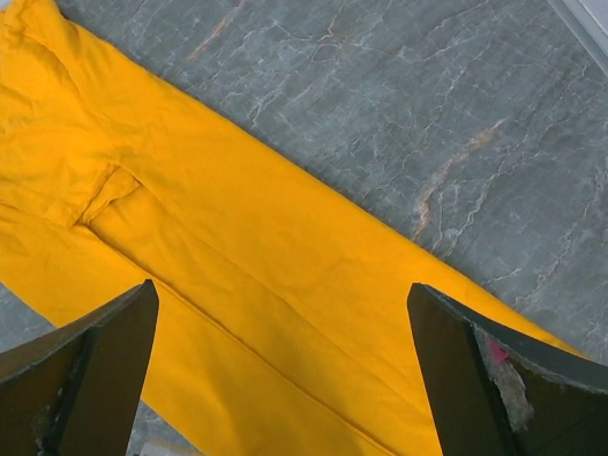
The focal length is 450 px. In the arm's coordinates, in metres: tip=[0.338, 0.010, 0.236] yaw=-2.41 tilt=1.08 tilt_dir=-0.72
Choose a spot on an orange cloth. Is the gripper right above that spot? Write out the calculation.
Orange cloth: at (80, 176)
Spot straight below the gripper: (342, 310)
Offset right in the image: about -0.238 m
Offset up in the image: about 0.124 m
Image right, in the arm's axes = (cos(yaw), sin(yaw)) = (cos(-2.41), sin(-2.41)) = (-0.744, -0.668)
Image up, in the arm's axes = (-sin(yaw), cos(yaw)) = (0.668, -0.744)
Move = offset right * image right + offset up * image up = -0.238 * (-0.744, -0.668) + 0.124 * (0.668, -0.744) = (0.260, 0.067) m
Target = tip + move = (0.338, 0.010) + (0.260, 0.067) = (0.598, 0.077) m
Length of the move = sqrt(0.260^2 + 0.067^2) = 0.268 m
Lined up (within 0.02 m)? 0.268 >= 0.02, so no
